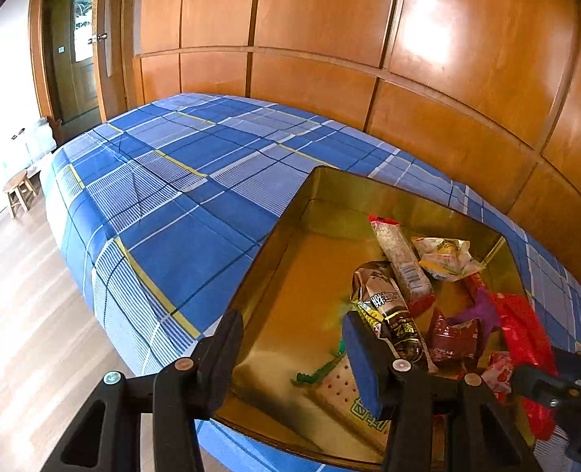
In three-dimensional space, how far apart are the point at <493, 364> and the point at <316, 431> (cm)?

17.2

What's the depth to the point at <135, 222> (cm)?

26.4

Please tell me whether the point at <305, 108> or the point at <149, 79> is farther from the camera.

point at <149, 79>

